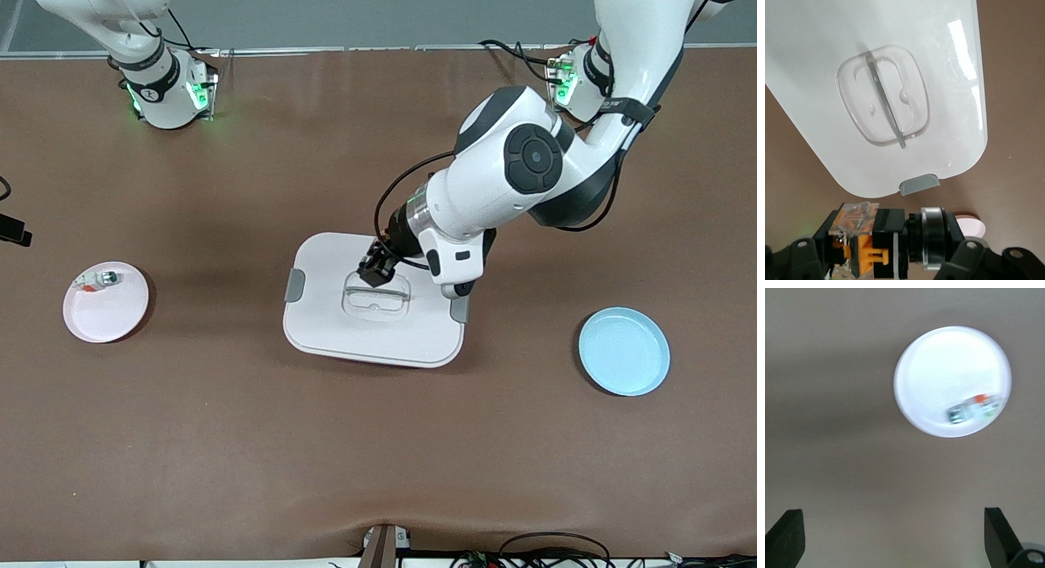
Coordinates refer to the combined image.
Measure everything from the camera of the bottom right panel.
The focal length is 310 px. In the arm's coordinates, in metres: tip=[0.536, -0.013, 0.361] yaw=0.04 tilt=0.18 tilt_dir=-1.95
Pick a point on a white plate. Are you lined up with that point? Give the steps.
White plate: pixel (933, 369)
Spot straight below the gripper: (921, 378)
Error right in the picture ≈ 0.019 m
Error up in the picture ≈ 0.013 m
Picture right, in the arm's axes = (cos(yaw), sin(yaw)) = (cos(0.04), sin(0.04)) = (0.999, 0.040)
Picture up, in the arm's axes = (-sin(yaw), cos(yaw)) = (-0.040, 0.999)
Move = error right × picture right + error up × picture up = 0.019 × (0.999, 0.040) + 0.013 × (-0.040, 0.999) = (0.018, 0.014) m
Target = tip + move = (0.536, -0.013) + (0.018, 0.014) = (0.554, 0.001) m
Distance to move = √(0.018² + 0.014²) = 0.023 m
Lined up (within 0.02 m)? 0.023 ≥ 0.02, so no
